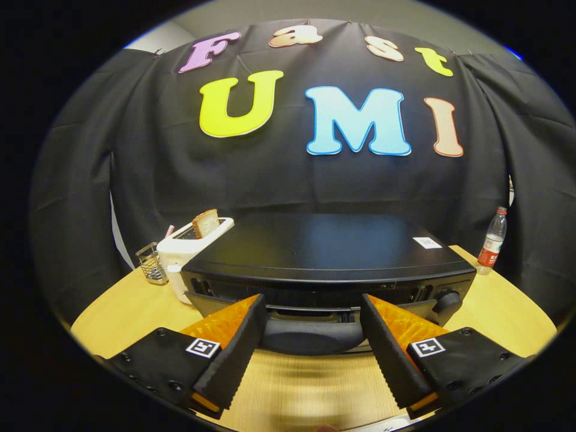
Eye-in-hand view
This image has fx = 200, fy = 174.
is the white pop-up toaster at (185, 249) further away than 50 centimetres from cam
Yes or no? no
Find the distance between the curved dark handle at (312, 339) and the camera. Tell me briefly. About 11.2 centimetres from the camera.
Which one is deeper in the image, the point at (314, 144) or the black toaster oven at (324, 252)? Tell me briefly. The point at (314, 144), I'd say.
How far apart are the white pop-up toaster at (185, 249) and the curved dark handle at (312, 339) in real space, point to point? Tell me briefly. Around 26.7 centimetres, point to point.
Checking: how far is the point at (465, 280) from my camera right now? Tell me briefly. 13.4 centimetres from the camera.
Can you tell how far the point at (230, 264) is from the camera? Answer in a sentence. It's 19.8 centimetres away.
